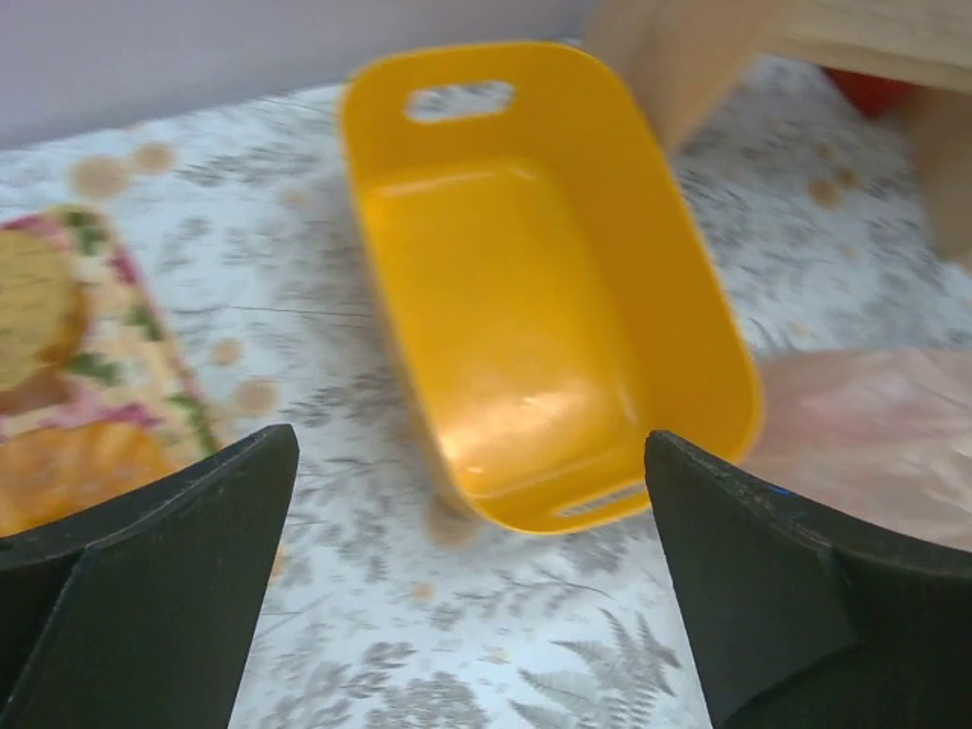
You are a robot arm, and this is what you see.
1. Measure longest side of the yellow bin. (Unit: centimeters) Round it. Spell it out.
thirty-two centimetres
